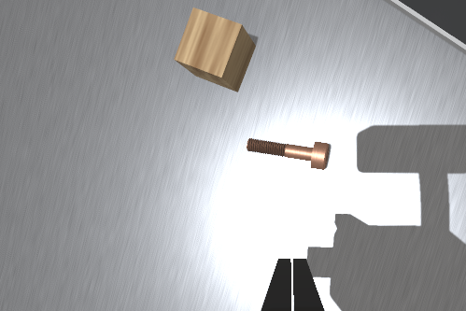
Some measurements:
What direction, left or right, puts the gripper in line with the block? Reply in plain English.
From the hand's current position, the block is to the left.
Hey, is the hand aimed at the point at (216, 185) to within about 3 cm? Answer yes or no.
No
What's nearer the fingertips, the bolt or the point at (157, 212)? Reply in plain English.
Of the point at (157, 212) and the bolt, the fingertips are closer to the bolt.
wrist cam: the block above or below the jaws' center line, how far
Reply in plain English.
In the eye-in-hand camera, the up/down gap between the gripper's aim and the block is 8.0 cm up.
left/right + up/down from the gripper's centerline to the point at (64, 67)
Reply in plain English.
The end effector points straight at the point at (64, 67) after shifting 18.7 cm left and 6.8 cm up.
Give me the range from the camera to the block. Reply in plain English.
The camera sees the block at a depth of 25.4 cm.
